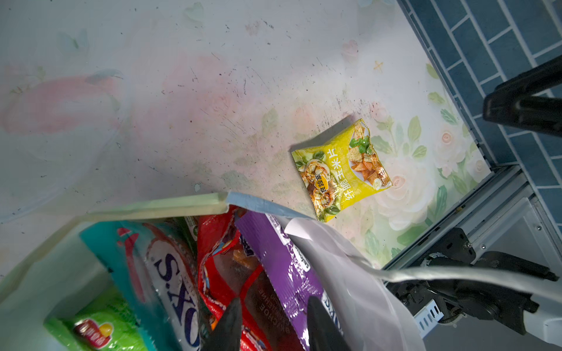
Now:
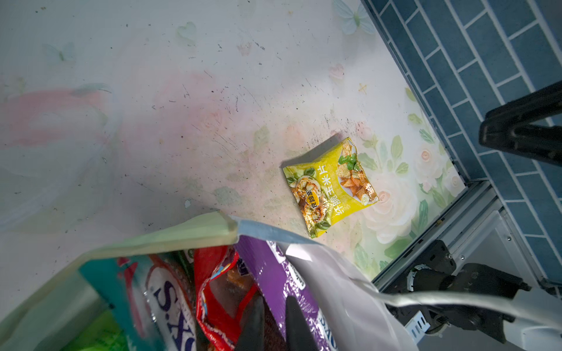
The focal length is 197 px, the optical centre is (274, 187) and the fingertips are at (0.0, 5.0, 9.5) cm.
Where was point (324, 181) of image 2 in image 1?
[334, 165]
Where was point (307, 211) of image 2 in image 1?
[316, 195]
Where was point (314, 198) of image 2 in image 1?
[323, 183]
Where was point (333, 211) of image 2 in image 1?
[343, 195]
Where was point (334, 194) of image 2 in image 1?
[344, 179]
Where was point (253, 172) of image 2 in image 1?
[261, 156]
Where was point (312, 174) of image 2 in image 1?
[321, 158]
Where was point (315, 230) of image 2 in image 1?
[324, 215]
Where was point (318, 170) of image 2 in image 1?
[328, 153]
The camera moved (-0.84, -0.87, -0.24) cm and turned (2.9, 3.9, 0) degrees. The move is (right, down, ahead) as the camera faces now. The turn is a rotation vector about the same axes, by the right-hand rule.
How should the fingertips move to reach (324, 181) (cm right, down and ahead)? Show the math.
Same point in image 1: (334, 165)
Lens distortion: small
Corrected for the turn = (334, 165) rotated by (-2.9, -3.9, 0) degrees = (319, 175)
Parallax in y = 175 − 181 = -6 px, too small to triangulate
Depth ≈ 33.7 cm
Right of the camera = (x − centre x) × depth ÷ focal length = (324 − 274) × 33.7 ÷ 197 = 8.6 cm
Down from the camera = (y − centre y) × depth ÷ focal length = (181 − 187) × 33.7 ÷ 197 = -1.0 cm
From the fingertips = (right, down, depth) − fingertips = (8.6, -1.0, 33.7) − (0.0, 5.0, 9.5) = (8.6, -6.0, 24.2) cm
Between the fingers? no
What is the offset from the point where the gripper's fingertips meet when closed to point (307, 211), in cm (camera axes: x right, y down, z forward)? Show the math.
Same point in image 1: (316, 195)
Lens distortion: small
Corrected for the turn = (316, 195) rotated by (-2.9, -3.9, 0) degrees = (302, 205)
Parallax in y = 205 − 211 = -6 px, too small to triangulate
Depth ≈ 34.1 cm
Right of the camera ≈ 5.7 cm
Down from the camera ≈ 3.8 cm
From the fingertips = (right, down, depth) − fingertips = (5.7, 3.8, 34.1) − (0.0, 5.0, 9.5) = (5.7, -1.2, 24.6) cm
Between the fingers? no
